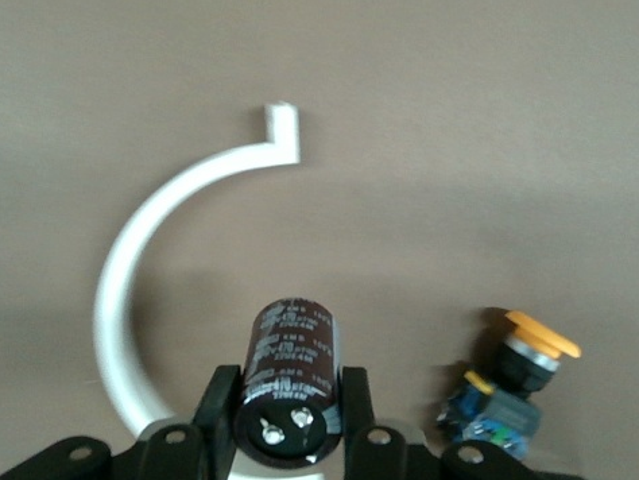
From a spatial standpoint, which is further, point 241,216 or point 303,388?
point 241,216

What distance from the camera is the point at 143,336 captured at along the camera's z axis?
0.244 meters

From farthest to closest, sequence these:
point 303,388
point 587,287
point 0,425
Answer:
point 587,287 → point 0,425 → point 303,388

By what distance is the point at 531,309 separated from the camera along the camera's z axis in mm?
282

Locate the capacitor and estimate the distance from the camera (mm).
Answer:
[286,382], 135 mm

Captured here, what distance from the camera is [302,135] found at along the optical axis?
0.807 feet

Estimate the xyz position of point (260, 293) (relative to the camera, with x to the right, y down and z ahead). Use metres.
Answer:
(-0.028, 0.025, 0.253)

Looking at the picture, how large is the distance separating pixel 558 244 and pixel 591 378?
0.264ft

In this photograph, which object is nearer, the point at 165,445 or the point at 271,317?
the point at 165,445

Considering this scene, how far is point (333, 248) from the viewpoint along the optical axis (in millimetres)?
257

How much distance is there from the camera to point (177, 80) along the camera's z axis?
0.766ft

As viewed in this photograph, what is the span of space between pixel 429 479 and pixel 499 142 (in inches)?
7.74

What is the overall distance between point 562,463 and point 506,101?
0.205m

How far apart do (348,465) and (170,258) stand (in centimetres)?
15.8

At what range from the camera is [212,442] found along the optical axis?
0.416 ft

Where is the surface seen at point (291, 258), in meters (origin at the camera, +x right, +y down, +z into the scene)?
(-0.013, 0.009, 0.254)

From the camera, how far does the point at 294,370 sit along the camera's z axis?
0.457 ft

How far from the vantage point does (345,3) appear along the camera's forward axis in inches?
9.55
